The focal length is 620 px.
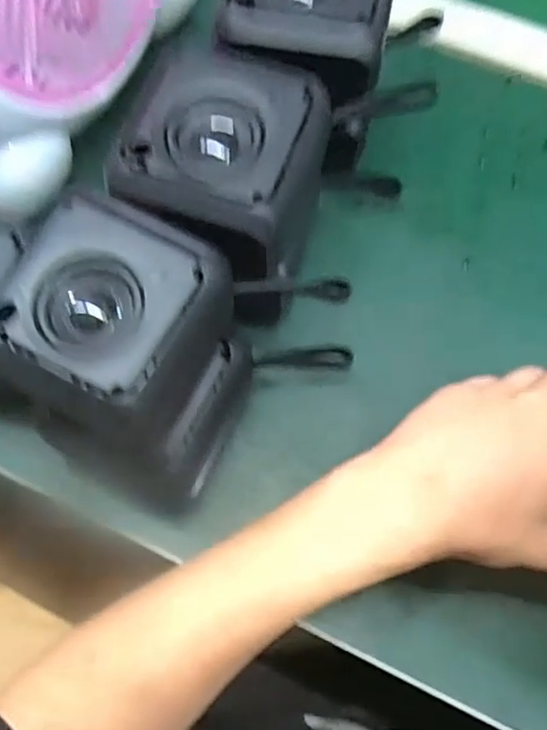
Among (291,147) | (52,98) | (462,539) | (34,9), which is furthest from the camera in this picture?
(52,98)

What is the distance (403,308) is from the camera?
39.5 cm

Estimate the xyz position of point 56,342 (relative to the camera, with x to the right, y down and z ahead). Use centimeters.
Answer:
(-9.1, -0.9, 25.7)

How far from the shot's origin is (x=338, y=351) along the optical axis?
1.151ft

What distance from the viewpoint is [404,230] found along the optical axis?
40.4 centimetres

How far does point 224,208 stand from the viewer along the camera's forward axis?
0.28 meters

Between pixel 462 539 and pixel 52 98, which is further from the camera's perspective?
pixel 52 98

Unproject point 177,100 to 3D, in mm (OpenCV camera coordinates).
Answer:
(-44, -119, 292)

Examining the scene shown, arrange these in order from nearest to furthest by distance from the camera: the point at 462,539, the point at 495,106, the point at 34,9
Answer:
1. the point at 462,539
2. the point at 34,9
3. the point at 495,106

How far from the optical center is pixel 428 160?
41.5cm

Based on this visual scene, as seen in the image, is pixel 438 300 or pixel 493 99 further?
pixel 493 99

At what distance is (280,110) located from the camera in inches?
11.62

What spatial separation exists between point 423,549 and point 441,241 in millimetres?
221

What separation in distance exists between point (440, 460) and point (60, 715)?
19.4cm

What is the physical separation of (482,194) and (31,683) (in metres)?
0.38

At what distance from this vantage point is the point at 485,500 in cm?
25.3

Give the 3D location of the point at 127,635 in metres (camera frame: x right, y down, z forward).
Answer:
(-0.063, 0.118, 0.259)

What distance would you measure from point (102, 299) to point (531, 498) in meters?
0.20

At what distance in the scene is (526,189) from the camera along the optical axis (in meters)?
0.41

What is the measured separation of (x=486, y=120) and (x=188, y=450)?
304 mm

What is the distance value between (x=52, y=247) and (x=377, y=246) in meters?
0.21

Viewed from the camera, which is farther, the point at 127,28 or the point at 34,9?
the point at 127,28

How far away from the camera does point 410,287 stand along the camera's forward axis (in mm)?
398
